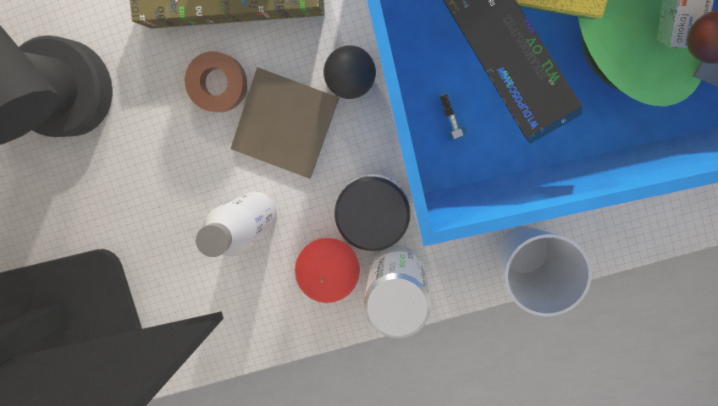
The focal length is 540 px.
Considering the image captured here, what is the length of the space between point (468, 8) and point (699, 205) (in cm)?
37.8

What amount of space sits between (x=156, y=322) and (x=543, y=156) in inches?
20.01

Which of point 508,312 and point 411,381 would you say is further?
point 508,312

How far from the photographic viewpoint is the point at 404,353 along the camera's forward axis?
1.120m

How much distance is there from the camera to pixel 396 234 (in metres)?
0.599

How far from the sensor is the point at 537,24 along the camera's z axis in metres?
0.585

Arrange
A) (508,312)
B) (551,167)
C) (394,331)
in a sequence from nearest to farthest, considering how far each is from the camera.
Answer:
(394,331), (551,167), (508,312)

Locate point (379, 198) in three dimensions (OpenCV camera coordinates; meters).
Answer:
(0.023, -0.005, 0.594)

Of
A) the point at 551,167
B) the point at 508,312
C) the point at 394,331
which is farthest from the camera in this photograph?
the point at 508,312

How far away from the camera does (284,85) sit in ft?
2.001

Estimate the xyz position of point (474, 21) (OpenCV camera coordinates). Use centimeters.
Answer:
(9.2, -14.4, 42.7)

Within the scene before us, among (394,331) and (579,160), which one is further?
(579,160)

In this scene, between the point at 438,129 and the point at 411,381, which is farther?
the point at 411,381

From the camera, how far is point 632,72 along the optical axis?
0.511m

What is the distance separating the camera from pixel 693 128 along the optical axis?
0.589 metres

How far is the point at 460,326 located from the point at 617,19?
78.8cm

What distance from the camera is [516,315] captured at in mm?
1130

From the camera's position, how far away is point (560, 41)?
586mm

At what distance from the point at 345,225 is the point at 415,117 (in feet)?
0.477

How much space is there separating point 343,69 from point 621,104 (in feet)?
1.009

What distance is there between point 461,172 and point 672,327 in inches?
21.42

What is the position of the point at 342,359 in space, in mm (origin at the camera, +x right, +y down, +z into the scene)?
(-37, 347, 1195)

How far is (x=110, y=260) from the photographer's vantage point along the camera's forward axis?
0.656 metres
